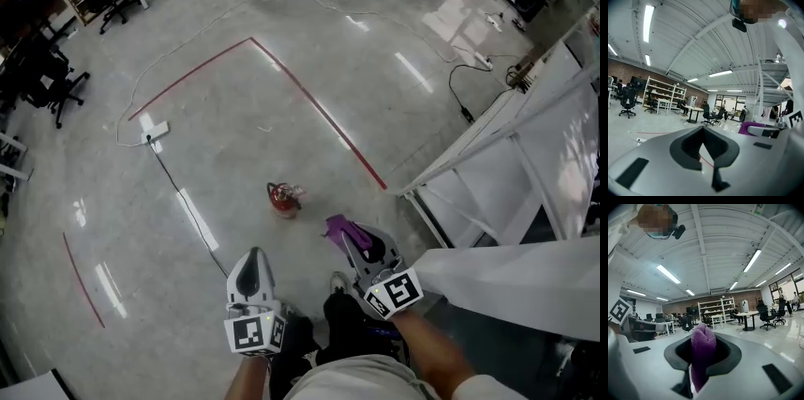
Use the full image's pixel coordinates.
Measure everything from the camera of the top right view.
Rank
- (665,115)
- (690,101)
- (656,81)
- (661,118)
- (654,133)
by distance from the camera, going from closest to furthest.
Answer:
(654,133)
(661,118)
(665,115)
(656,81)
(690,101)

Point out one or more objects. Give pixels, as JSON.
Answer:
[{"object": "cloth", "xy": [745, 128]}]

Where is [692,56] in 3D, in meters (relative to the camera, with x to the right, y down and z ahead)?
(-0.524, -1.708, 2.018)

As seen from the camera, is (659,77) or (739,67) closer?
(739,67)

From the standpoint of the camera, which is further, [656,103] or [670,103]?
[670,103]

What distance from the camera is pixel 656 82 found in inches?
129.01

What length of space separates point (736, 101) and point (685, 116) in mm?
4344

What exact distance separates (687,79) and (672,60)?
2456mm

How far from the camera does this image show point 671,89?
4.054m

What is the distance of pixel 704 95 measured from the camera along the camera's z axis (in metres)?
6.147

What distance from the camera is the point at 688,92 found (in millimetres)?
5273

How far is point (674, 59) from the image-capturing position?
205.6cm

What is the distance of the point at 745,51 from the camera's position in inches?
50.18

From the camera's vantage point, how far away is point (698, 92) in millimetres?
5814

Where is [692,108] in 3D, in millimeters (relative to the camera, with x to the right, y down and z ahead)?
(-619, 466, 2561)

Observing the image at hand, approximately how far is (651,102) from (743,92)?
6.444 metres

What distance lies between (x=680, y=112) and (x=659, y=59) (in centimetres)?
364.3

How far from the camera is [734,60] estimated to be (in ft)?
6.029
